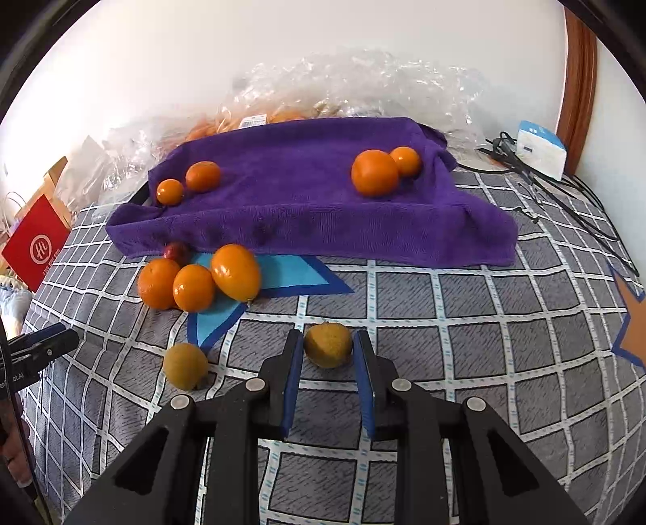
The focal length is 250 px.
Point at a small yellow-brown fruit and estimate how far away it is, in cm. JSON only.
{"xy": [328, 347], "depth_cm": 10.7}
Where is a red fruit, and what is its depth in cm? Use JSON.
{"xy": [177, 251], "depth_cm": 17.3}
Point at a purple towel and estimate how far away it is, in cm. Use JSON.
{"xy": [291, 190], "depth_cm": 22.5}
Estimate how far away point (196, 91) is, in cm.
36.4
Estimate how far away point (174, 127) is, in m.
0.327
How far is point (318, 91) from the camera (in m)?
0.328
